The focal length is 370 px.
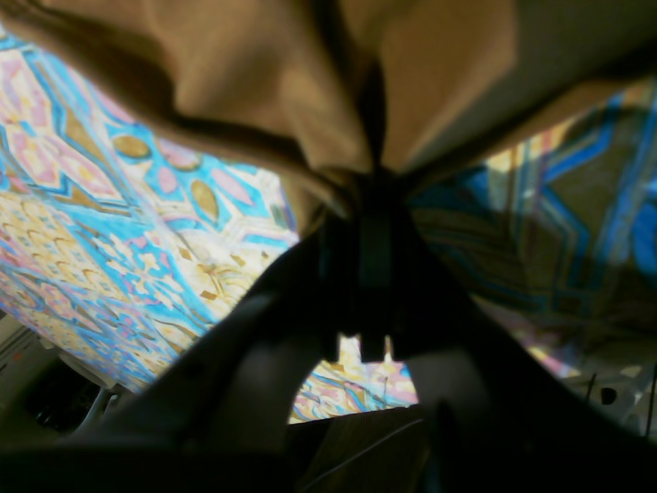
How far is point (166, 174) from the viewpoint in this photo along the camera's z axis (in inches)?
5.93

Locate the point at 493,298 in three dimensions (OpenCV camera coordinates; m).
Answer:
(0.054, 0.017, 0.116)

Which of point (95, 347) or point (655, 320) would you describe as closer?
point (655, 320)

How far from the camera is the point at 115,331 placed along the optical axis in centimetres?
35.5

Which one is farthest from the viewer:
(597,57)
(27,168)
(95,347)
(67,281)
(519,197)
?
(95,347)

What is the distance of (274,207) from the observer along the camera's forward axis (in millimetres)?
135

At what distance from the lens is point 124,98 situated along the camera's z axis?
120 millimetres

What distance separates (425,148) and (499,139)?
0.017 meters

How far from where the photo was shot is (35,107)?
0.160 meters

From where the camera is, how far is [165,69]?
113mm

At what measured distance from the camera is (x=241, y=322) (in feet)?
0.241

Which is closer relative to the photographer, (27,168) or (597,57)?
(597,57)

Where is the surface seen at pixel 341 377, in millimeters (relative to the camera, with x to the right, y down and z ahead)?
(8, 73, 206)

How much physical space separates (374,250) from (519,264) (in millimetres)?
47

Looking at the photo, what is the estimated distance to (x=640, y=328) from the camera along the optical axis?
98 millimetres

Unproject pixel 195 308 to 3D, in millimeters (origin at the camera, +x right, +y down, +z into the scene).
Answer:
(-78, 37, 229)

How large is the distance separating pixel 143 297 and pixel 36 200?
80mm

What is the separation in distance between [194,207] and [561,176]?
131 millimetres

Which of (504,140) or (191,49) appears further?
(191,49)

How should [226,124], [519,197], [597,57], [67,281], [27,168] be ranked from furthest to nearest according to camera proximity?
[67,281] → [27,168] → [226,124] → [519,197] → [597,57]

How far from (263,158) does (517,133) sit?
0.067 m

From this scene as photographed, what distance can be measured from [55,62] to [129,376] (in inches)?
17.35

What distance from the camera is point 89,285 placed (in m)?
0.295
